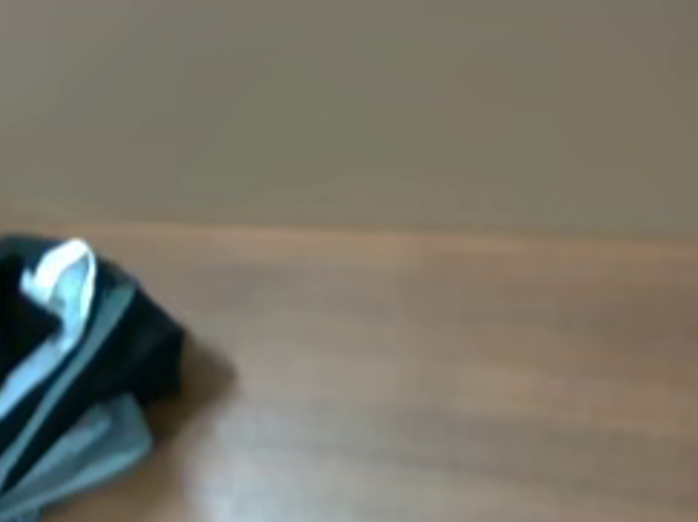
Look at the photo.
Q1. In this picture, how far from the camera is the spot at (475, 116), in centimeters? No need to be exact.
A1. I'd say 69 centimeters.

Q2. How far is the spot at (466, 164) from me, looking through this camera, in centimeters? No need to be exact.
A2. Roughly 73 centimeters from the viewpoint.

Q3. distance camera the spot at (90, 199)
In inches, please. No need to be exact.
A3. The camera is 37 inches from the spot at (90, 199).

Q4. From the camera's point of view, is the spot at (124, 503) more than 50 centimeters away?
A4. yes

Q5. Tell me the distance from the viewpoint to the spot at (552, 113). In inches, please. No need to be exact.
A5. It's 26 inches away.

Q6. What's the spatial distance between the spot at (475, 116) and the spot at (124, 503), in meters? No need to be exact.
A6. Around 0.39 meters.

